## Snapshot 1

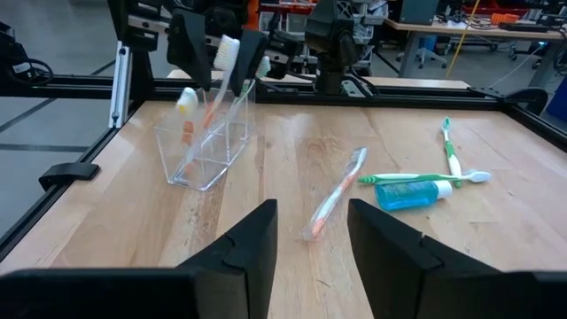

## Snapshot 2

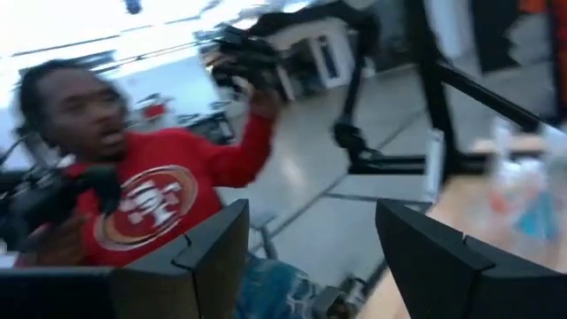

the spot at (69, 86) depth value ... 57.8 cm
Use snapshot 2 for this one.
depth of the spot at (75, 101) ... 58.2 cm
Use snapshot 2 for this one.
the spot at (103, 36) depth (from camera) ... 364.1 cm
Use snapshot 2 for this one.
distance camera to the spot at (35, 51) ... 338.6 cm
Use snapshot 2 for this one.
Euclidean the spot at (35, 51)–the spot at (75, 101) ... 398.0 cm
